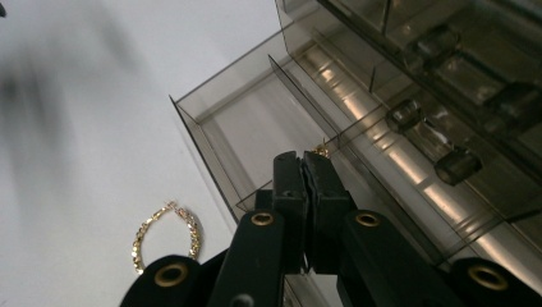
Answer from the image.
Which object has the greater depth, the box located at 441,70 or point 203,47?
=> Point 203,47
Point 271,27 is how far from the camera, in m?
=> 0.215 metres
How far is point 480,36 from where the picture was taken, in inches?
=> 2.7 inches
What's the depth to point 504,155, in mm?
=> 82 millimetres
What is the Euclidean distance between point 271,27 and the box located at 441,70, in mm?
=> 165 millimetres
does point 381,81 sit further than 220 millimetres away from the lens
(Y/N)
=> N
